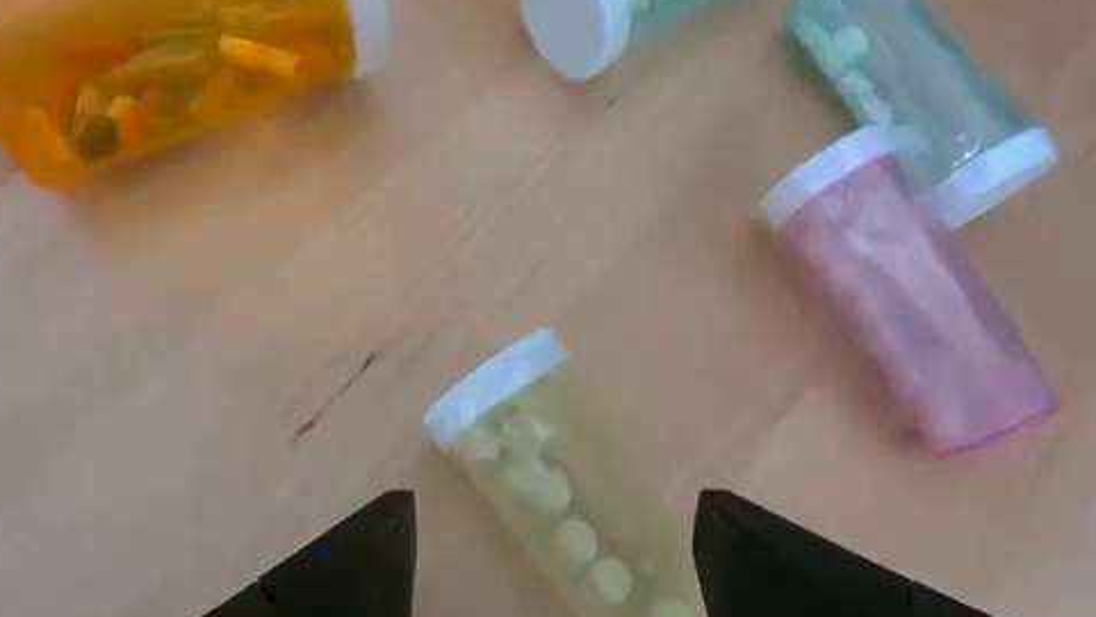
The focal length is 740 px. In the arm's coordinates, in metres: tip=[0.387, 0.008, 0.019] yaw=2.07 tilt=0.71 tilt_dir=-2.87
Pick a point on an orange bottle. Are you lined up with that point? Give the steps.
Orange bottle: at (103, 69)
Going straight down, the gripper lands at: (510, 556)
Offset right in the picture ≈ -0.076 m
Offset up in the picture ≈ 0.079 m
Picture right, in the arm's axes = (cos(yaw), sin(yaw)) = (cos(2.07), sin(2.07)) = (-0.479, 0.878)
Picture up, in the arm's axes = (-sin(yaw), cos(yaw)) = (-0.878, -0.479)
Move = offset right · picture right + offset up · picture up = -0.076 · (-0.479, 0.878) + 0.079 · (-0.878, -0.479) = (-0.033, -0.105) m
New position = tip + move = (0.387, 0.008) + (-0.033, -0.105) = (0.354, -0.097) m
Distance to move = √((-0.033)² + (-0.105)²) = 0.110 m
Lined up (within 0.02 m)? 0.110 ≥ 0.02, so no
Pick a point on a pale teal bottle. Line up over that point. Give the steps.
Pale teal bottle: at (910, 80)
Going straight down, the gripper lands at: (510, 556)
Offset right in the picture ≈ 0.085 m
Offset up in the picture ≈ 0.101 m
Picture right, in the arm's axes = (cos(yaw), sin(yaw)) = (cos(2.07), sin(2.07)) = (-0.479, 0.878)
Picture up, in the arm's axes = (-sin(yaw), cos(yaw)) = (-0.878, -0.479)
Move = offset right · picture right + offset up · picture up = 0.085 · (-0.479, 0.878) + 0.101 · (-0.878, -0.479) = (-0.129, 0.026) m
New position = tip + move = (0.387, 0.008) + (-0.129, 0.026) = (0.258, 0.034) m
Distance to move = √((-0.129)² + 0.026²) = 0.132 m
Lined up before the move (within 0.02 m)? 0.132 ≥ 0.02, so no
